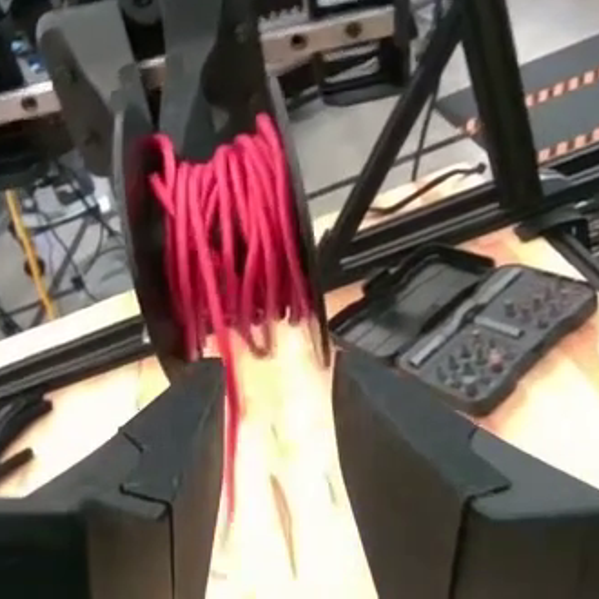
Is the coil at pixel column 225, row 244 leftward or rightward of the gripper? That's left.
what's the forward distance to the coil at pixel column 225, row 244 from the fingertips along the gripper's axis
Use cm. 2.9 cm ahead.
